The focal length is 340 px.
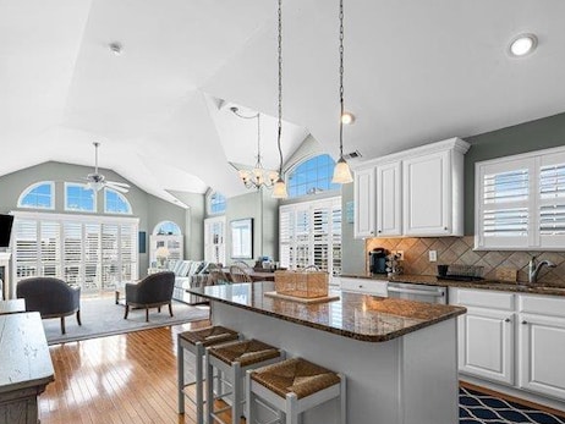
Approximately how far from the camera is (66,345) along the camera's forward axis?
14.0 feet

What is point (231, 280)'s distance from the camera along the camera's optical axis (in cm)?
652

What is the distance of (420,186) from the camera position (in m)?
3.82

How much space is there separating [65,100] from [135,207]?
5.94 metres

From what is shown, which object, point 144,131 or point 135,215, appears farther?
point 135,215

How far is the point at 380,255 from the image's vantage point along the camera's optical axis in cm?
431

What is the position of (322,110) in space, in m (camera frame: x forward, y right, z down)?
(4.15, 0.46, -1.18)

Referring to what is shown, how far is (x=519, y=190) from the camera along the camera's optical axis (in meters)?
3.39

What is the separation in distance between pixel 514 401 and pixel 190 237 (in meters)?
8.97

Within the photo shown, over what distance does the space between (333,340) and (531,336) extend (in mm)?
1926

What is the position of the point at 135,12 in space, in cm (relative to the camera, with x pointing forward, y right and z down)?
(290, -121, -162)

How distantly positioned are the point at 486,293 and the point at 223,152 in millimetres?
4754

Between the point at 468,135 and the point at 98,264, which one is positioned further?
the point at 98,264

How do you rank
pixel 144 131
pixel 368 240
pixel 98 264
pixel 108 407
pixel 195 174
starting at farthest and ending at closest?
pixel 98 264, pixel 195 174, pixel 144 131, pixel 368 240, pixel 108 407

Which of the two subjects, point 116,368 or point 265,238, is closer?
point 116,368

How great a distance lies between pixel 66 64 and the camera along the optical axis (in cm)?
361

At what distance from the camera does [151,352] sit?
3.97m

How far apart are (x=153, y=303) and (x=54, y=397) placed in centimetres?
273

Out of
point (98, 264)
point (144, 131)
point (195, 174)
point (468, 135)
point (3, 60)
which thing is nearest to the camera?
point (3, 60)

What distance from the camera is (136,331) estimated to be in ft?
16.0

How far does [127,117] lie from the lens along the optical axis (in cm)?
542

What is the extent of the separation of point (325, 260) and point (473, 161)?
300 centimetres

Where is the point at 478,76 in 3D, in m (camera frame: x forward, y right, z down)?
(3.14, 1.71, -1.17)
